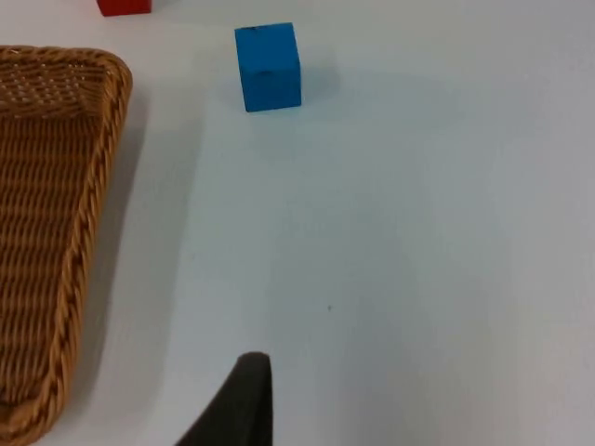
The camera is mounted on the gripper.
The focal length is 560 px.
**Question:** What's the camera depth reading for the point at x=27, y=316 in m? Roughly is fine.
**Answer:** 0.41

**Question:** how far away is the point at x=266, y=231 from the camera in this shot
Use m. Roughly is fine.
**Answer:** 0.44

**Question:** How much distance lies between the point at x=27, y=316 and the point at x=386, y=395, point to point in m? Roughly is fine.
**Answer:** 0.26

**Question:** What's the as-the-crow-flies distance from the point at x=41, y=328 to the point at x=266, y=231 in m? Roughly is fine.
**Answer:** 0.17

